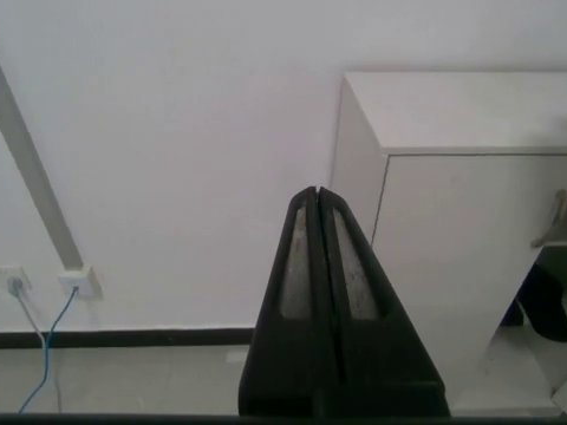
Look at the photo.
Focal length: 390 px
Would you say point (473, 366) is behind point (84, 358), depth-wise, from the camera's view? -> No.
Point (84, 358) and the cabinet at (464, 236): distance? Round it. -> 0.91 metres.
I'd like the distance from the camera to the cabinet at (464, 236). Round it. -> 0.44 metres.
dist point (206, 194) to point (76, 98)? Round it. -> 0.25 metres.
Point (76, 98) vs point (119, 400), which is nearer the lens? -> Point (76, 98).
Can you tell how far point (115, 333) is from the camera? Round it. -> 0.92 metres.
